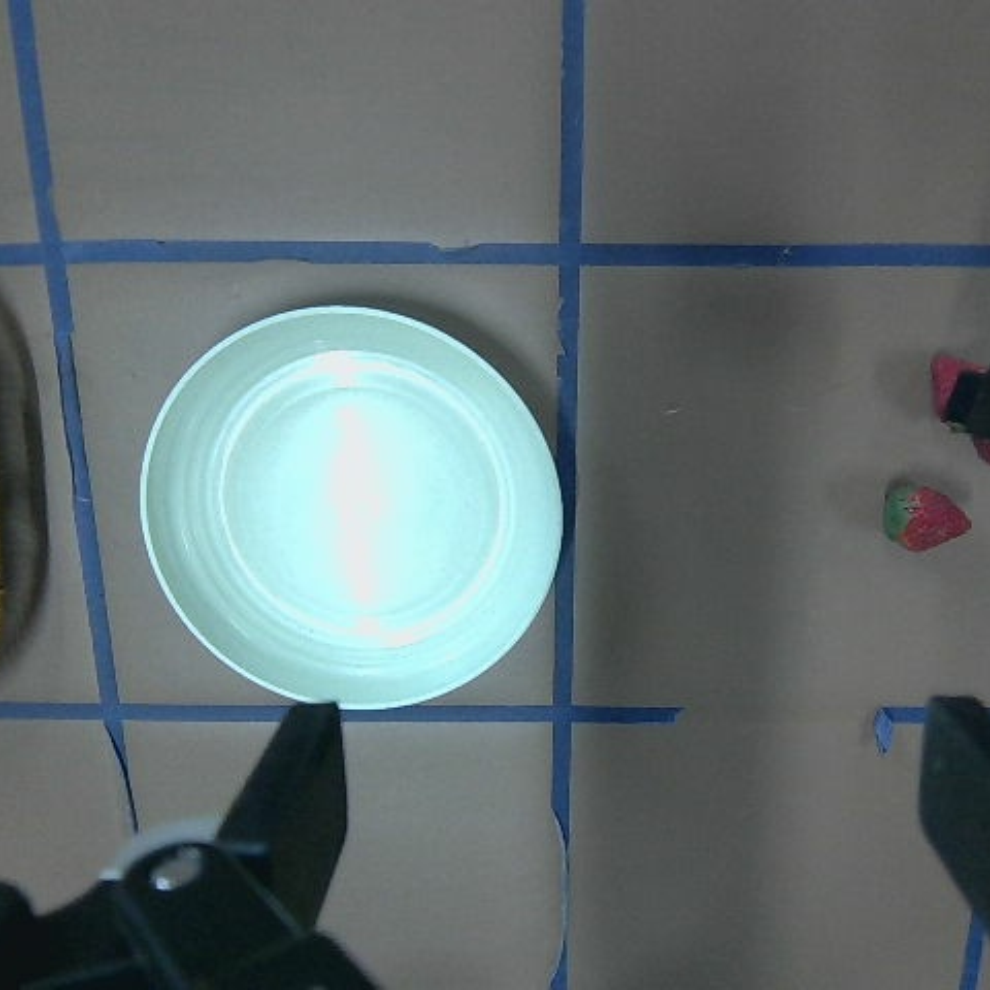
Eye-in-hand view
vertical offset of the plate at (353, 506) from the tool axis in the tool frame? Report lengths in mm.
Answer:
It's 33 mm down in the gripper's frame.
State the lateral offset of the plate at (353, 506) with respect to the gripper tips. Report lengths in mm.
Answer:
My estimate is 119 mm to the left.
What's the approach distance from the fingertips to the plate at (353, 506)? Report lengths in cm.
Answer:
Something like 30.8 cm.
